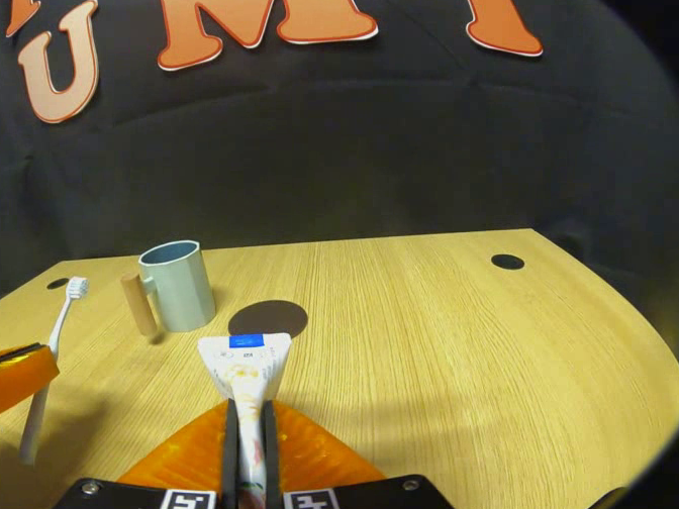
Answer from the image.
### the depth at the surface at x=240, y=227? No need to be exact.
555 mm

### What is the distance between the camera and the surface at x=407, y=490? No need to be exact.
64 mm

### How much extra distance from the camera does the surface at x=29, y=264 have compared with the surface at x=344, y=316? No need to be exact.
211 mm

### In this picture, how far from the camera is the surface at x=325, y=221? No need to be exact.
547 mm

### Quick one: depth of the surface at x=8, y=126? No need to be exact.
400 mm

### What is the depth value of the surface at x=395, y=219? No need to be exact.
544 mm

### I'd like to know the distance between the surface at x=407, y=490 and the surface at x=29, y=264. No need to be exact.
964 mm

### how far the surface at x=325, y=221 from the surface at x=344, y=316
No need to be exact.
245 mm

